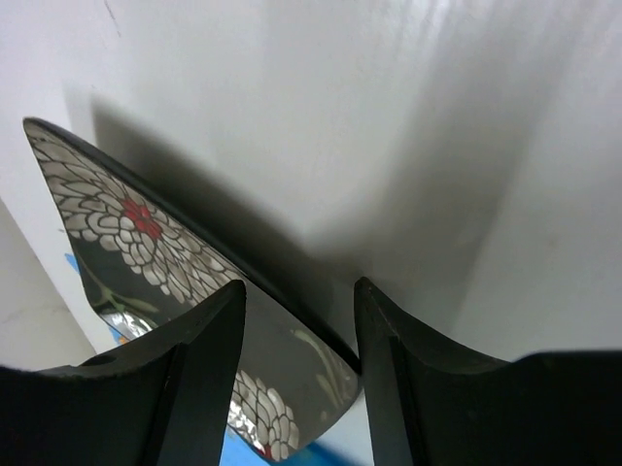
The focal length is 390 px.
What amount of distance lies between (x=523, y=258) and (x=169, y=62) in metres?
0.140

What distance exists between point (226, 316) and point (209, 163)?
0.255 feet

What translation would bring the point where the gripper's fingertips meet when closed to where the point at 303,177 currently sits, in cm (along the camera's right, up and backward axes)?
(0.2, 4.1, 0.9)

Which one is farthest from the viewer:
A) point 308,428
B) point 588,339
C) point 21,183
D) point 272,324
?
point 21,183

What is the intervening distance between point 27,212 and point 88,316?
0.188 m

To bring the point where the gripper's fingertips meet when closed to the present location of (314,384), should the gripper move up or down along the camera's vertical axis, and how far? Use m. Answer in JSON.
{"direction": "down", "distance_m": 0.057}

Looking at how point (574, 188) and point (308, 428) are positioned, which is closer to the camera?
point (574, 188)

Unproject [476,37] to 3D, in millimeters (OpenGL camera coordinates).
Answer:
(37, 44, -85)

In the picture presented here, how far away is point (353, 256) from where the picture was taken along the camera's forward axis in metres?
0.149

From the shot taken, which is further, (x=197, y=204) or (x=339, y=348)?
(x=197, y=204)

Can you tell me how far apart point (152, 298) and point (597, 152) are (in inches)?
9.65

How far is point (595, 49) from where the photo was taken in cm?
7.5

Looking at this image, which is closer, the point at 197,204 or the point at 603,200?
the point at 603,200

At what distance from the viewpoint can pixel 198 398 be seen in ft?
0.289

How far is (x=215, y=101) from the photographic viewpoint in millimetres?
142

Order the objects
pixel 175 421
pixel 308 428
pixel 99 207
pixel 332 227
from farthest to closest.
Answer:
pixel 308 428 > pixel 99 207 > pixel 332 227 > pixel 175 421

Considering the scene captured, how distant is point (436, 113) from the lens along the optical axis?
0.100m

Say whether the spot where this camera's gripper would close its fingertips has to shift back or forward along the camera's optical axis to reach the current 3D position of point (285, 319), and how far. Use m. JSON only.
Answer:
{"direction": "forward", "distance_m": 0.021}

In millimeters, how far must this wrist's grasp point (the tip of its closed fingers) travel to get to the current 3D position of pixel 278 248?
30

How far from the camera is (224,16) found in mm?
119

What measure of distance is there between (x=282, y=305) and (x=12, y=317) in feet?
1.749

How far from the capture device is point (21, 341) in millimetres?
543

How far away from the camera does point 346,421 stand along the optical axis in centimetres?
24.1

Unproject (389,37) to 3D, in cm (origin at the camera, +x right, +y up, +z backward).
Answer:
(1.9, 5.0, -9.5)

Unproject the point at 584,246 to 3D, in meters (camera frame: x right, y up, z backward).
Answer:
(0.070, -0.003, -0.098)

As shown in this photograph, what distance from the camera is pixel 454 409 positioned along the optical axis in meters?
0.049

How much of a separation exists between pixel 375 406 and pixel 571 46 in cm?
9.4
